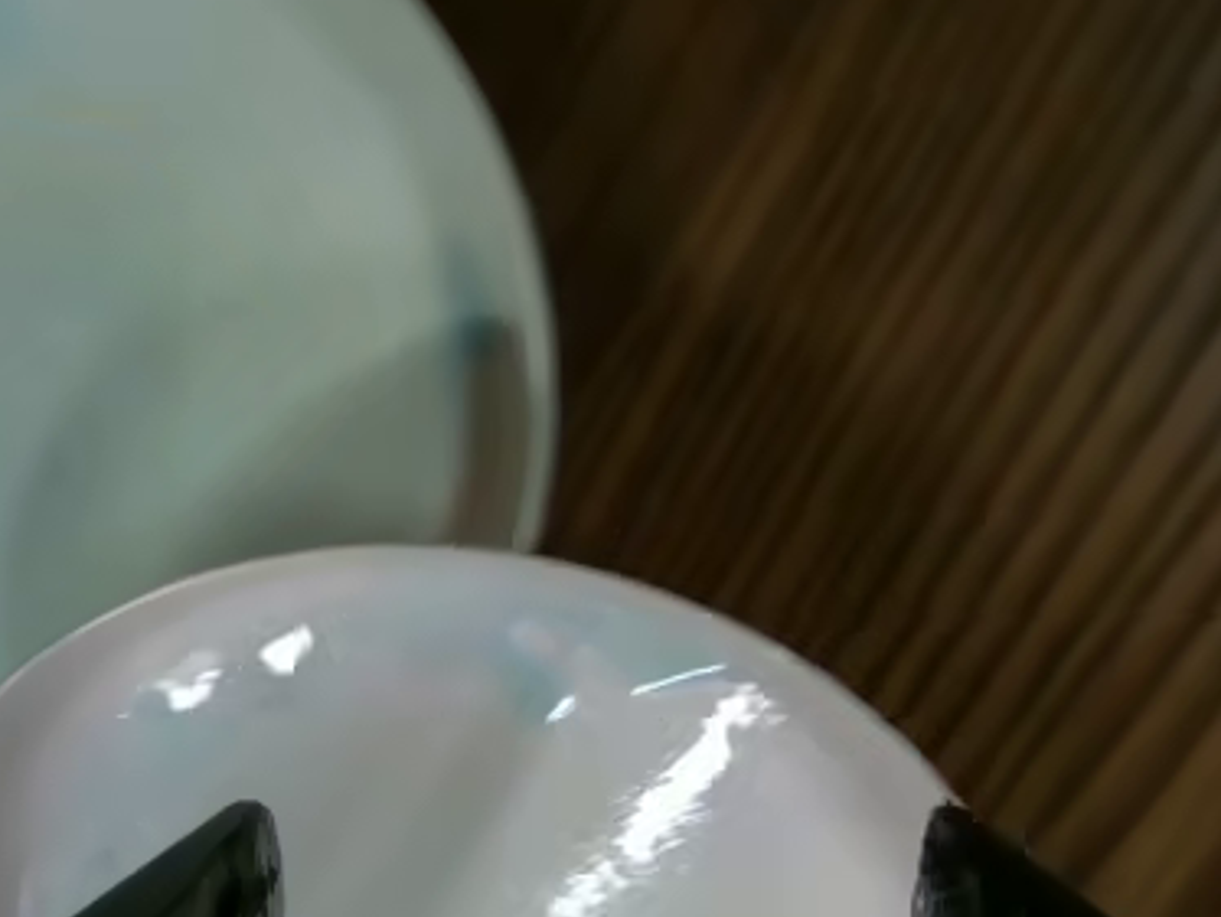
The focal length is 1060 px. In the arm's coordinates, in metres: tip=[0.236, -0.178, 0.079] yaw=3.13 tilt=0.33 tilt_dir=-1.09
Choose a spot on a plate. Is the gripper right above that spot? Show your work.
Plate: at (60, 311)
Going straight down, the gripper lands at: (682, 603)
Error right in the image ≈ -0.112 m
Error up in the image ≈ 0.049 m
Image right, in the arm's axes = (cos(yaw), sin(yaw)) = (cos(3.13), sin(3.13)) = (-1.000, 0.012)
Image up, in the arm's axes = (-sin(yaw), cos(yaw)) = (-0.012, -1.000)
Move = error right * image right + error up * image up = -0.112 * (-1.000, 0.012) + 0.049 * (-0.012, -1.000) = (0.111, -0.050) m
Goal = tip + move = (0.236, -0.178) + (0.111, -0.050) = (0.347, -0.228) m
Length of the move = sqrt(0.111^2 + (-0.050)^2) = 0.122 m
Lined up (within 0.02 m)? 0.122 >= 0.02, so no
